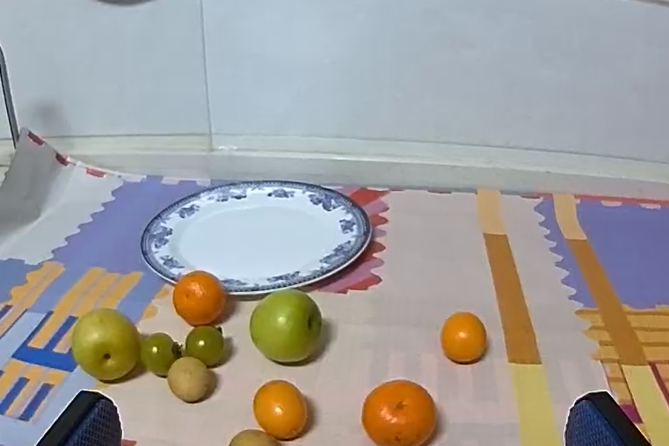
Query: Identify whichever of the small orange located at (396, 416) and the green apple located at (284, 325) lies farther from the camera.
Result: The green apple.
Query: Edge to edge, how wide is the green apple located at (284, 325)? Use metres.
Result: 0.048 m.
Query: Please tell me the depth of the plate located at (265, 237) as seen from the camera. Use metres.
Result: 0.520 m.
